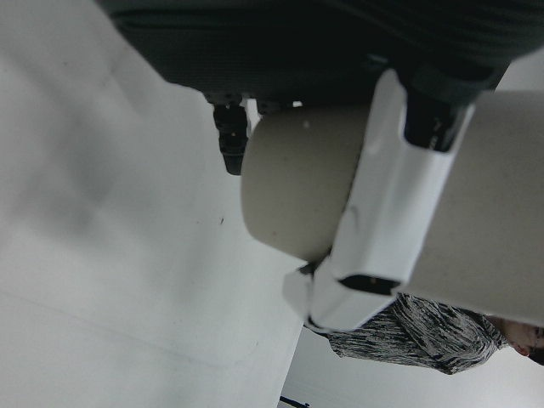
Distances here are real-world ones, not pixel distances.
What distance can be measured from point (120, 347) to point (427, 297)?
0.768 feet

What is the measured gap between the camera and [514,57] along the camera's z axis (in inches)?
2.37

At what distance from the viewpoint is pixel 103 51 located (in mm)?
185

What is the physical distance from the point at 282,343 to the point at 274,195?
3.069ft

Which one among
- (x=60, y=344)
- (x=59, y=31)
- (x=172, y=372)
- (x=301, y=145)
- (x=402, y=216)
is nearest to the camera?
(x=402, y=216)

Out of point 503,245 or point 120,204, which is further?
point 120,204

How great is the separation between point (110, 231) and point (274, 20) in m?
0.186

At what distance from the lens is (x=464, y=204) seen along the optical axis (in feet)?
0.280

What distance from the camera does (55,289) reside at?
19.7 cm

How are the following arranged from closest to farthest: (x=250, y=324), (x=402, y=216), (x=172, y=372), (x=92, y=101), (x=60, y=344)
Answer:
(x=402, y=216), (x=92, y=101), (x=60, y=344), (x=172, y=372), (x=250, y=324)

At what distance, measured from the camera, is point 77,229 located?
7.87 inches

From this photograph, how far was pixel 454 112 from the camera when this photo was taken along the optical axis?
7.1 cm

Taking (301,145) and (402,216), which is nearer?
(402,216)

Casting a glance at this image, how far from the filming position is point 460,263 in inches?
3.49

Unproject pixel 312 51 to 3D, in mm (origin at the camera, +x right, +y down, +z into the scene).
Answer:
(8, -30, 78)

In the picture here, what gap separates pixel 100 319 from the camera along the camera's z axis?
0.239 metres

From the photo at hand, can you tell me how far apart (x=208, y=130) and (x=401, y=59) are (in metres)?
0.245

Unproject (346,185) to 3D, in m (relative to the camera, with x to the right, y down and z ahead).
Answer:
(0.018, -0.004, 0.096)

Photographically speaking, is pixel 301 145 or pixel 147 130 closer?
pixel 301 145

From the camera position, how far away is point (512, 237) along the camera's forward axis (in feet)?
0.278

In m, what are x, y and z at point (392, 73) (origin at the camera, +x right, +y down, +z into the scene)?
(0.023, -0.025, 0.075)

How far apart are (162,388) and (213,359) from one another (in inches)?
5.11

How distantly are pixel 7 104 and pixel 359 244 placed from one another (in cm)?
14.3
